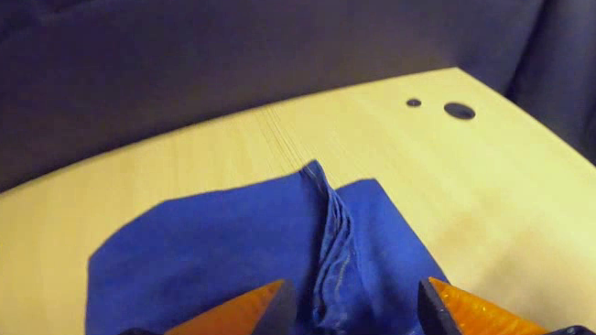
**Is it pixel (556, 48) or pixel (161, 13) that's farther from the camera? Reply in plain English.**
For pixel (556, 48) versus pixel (161, 13), the deeper object is pixel (556, 48).

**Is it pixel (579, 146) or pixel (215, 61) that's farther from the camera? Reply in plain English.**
For pixel (579, 146) versus pixel (215, 61), the deeper object is pixel (579, 146).

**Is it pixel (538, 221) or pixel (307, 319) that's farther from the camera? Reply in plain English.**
For pixel (538, 221) versus pixel (307, 319), the deeper object is pixel (538, 221).

